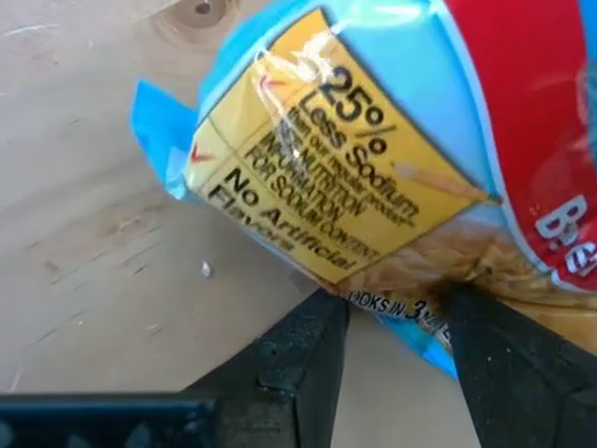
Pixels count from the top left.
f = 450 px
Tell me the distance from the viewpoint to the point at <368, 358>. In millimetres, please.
Maybe 102 mm.

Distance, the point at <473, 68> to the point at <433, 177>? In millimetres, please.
Roughly 17 mm.

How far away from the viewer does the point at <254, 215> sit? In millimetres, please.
77 mm or so.

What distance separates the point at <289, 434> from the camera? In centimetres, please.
Around 5.8 cm.

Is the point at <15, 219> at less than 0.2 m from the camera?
Yes.

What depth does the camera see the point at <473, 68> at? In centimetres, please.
About 6.1 cm.

